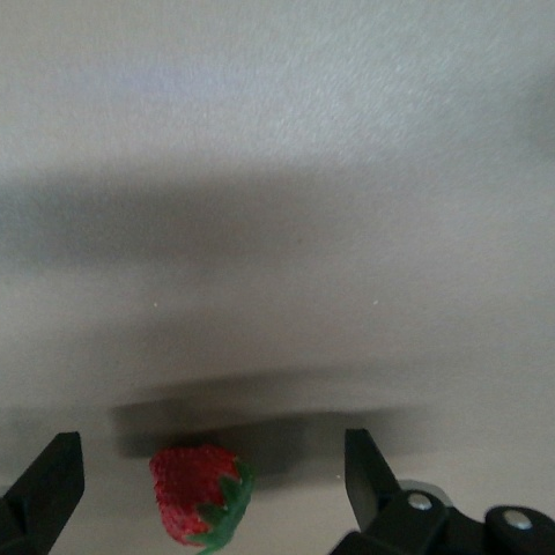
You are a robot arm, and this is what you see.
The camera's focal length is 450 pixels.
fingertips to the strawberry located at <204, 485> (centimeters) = 2.2
